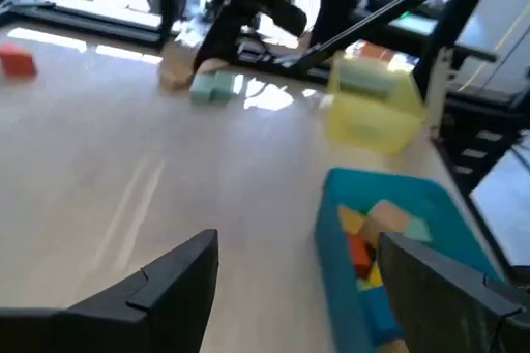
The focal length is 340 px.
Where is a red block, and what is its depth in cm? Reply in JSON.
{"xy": [18, 62], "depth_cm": 45.2}
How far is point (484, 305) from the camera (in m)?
0.06
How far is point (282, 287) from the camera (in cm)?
29.9
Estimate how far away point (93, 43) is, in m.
0.58
